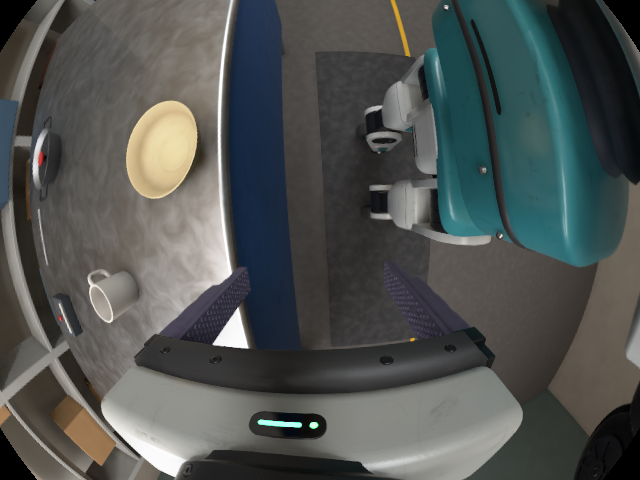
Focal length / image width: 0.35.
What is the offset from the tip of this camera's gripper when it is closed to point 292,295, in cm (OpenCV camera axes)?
(-11.6, 20.9, 74.7)

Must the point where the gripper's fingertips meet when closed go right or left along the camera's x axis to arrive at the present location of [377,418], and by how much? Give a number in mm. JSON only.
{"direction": "right", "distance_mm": 18}

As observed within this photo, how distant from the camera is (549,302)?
1.297 meters

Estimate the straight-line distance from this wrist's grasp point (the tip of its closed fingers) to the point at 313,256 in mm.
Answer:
1010

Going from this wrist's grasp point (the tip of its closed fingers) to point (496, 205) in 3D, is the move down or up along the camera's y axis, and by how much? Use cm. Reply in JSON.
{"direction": "up", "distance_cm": 5.9}

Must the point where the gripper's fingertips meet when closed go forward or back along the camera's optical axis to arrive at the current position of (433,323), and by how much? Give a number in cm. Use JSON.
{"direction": "back", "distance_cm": 10.7}

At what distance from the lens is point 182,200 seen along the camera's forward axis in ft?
1.027

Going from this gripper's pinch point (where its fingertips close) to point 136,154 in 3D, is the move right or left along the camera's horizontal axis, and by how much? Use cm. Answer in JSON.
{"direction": "left", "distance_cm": 30.0}

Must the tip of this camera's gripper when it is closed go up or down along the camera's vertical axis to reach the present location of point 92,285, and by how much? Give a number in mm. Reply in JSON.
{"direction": "down", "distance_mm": 50}

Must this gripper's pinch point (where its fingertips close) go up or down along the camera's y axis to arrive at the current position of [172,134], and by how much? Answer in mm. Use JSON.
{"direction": "up", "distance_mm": 208}

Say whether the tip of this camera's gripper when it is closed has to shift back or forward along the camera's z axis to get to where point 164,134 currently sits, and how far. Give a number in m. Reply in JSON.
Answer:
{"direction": "forward", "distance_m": 0.074}

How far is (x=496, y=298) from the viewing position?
1.271 meters

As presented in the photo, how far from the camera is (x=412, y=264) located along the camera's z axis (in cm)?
120.4

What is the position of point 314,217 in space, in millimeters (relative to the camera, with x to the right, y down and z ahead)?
(-29, -118, 1169)

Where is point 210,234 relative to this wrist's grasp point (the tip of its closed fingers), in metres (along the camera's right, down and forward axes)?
(-0.169, -0.043, 0.119)

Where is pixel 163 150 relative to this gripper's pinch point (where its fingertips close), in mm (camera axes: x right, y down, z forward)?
(-257, -183, 83)

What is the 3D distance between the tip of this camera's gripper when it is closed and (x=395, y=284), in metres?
0.074

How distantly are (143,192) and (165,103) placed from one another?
0.458 ft

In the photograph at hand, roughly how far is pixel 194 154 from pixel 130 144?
0.476 feet

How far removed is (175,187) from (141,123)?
14.3cm
